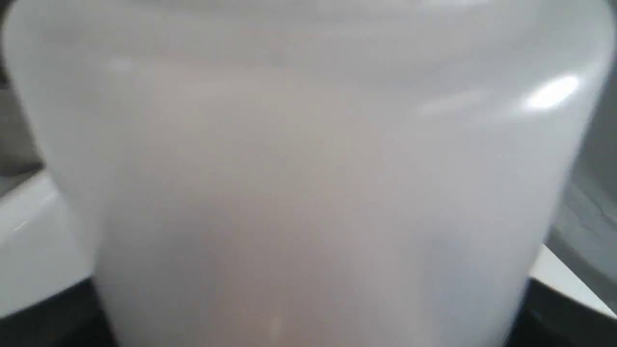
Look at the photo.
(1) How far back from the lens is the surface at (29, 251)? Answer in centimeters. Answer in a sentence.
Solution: In camera coordinates, the surface at (29, 251) has a depth of 25.1 cm.
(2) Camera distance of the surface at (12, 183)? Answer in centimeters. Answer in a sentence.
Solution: The estimated depth of the surface at (12, 183) from the camera is 25.6 cm.
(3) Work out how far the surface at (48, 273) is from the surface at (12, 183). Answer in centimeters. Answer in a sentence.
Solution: In the real scene, the surface at (48, 273) and the surface at (12, 183) are separated by 5.8 cm, point to point.
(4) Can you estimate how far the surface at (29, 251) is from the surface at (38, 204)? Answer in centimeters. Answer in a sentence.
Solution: A string stretched from the surface at (38, 204) to the surface at (29, 251) would measure 2.8 cm.
